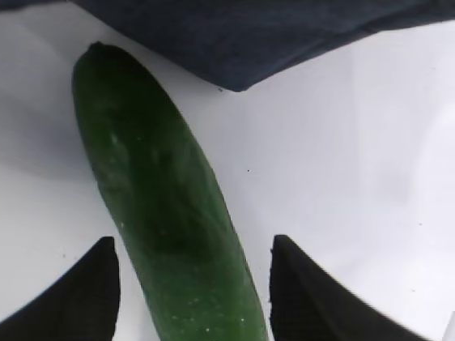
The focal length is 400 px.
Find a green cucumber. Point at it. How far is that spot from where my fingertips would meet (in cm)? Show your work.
Where the fingertips would meet: at (193, 263), depth ≈ 12.1 cm
Green cucumber: at (159, 188), depth ≈ 13.0 cm
Forward = object depth - fingertip depth = 13.0 - 12.1 = 0.9 cm
Right of the fingertips ≈ -1.1 cm
Down from the fingertips ≈ -2.3 cm
Total distance = √(forward² + right² + down²) = √(0.9² + (-1.1)² + (-2.3)²) = 2.7 cm
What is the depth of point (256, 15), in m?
0.106
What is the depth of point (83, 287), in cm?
8.8
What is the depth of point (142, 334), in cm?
17.5
